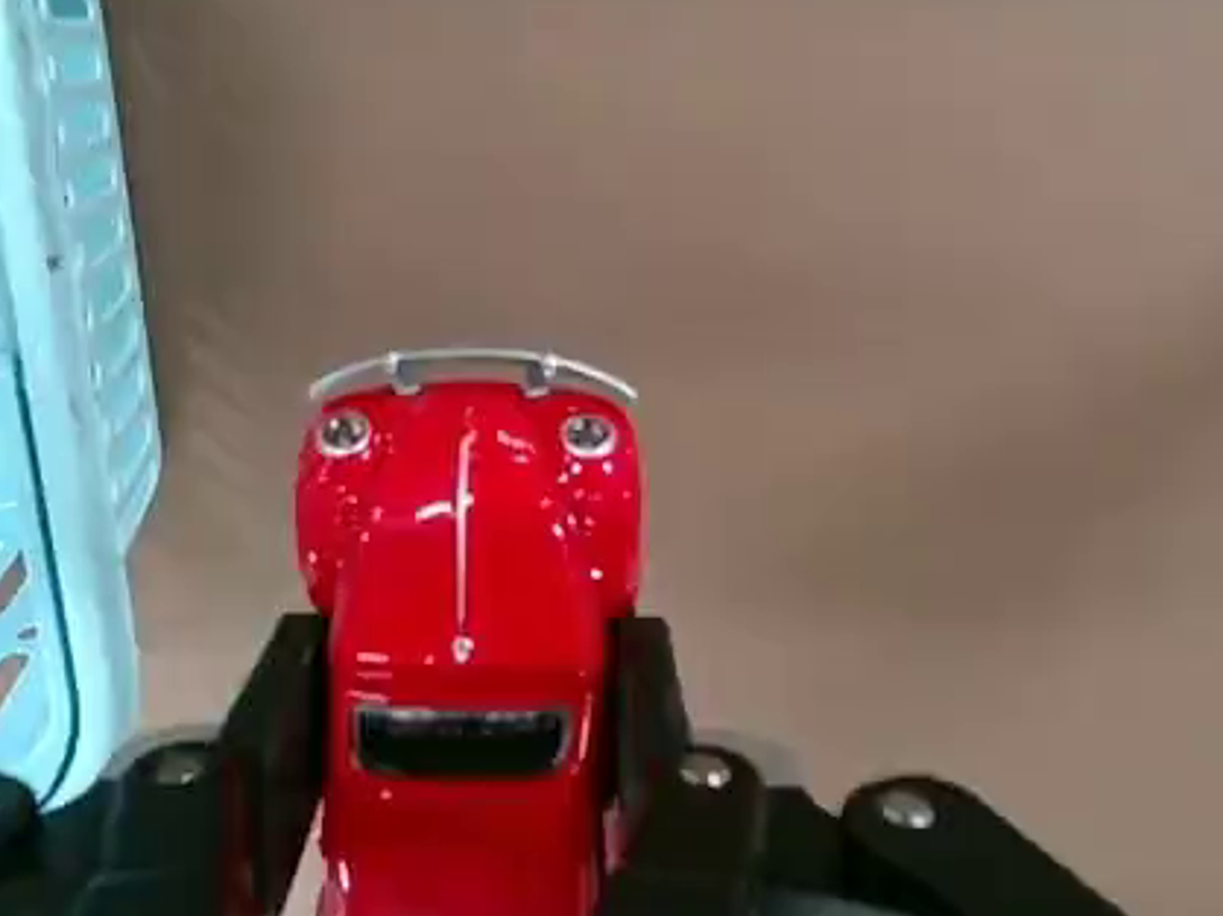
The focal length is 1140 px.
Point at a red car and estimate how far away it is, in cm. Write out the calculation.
Location: (469, 481)
Endpoints: (329, 671), (604, 671)
Apparent size = 604 - 329 = 275 px
Physical size ≈ 3.1 cm
Distance = focal length * physical size / apparent size = 1140 * 3.1 / 275 = 12.9 cm
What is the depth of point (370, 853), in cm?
12.8
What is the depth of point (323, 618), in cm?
14.3
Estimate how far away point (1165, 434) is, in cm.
47.4
